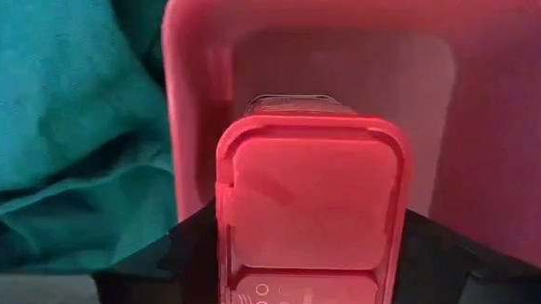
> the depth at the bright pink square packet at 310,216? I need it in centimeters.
7.5 cm
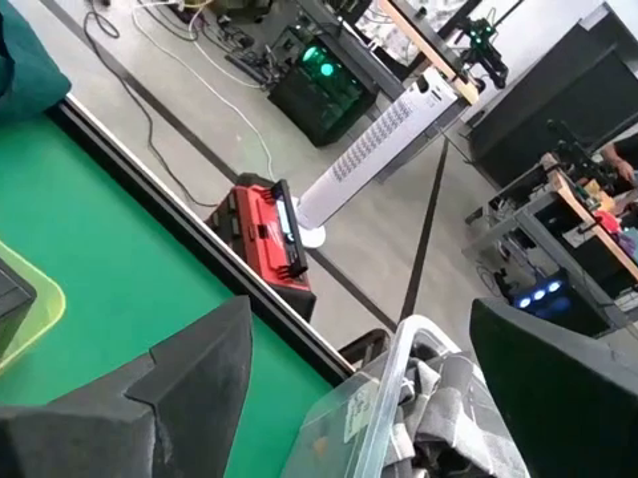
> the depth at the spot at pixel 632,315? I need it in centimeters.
337.9 cm
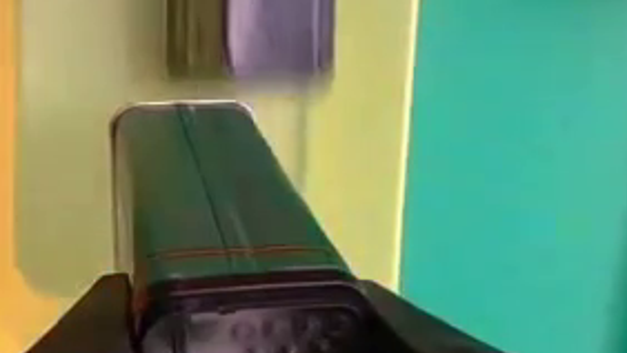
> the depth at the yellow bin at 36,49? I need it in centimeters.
24.2 cm
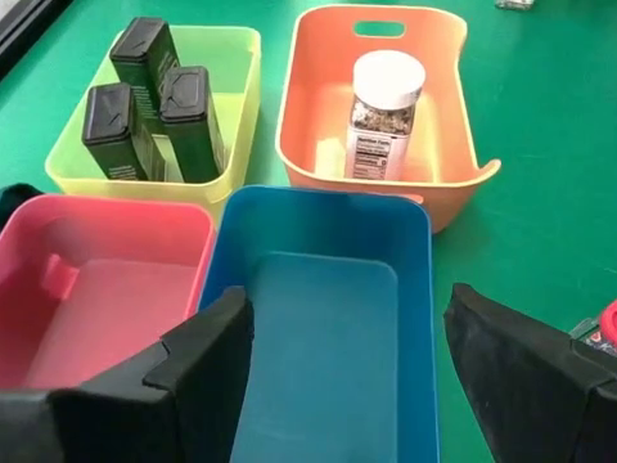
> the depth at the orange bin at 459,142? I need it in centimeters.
32.3 cm
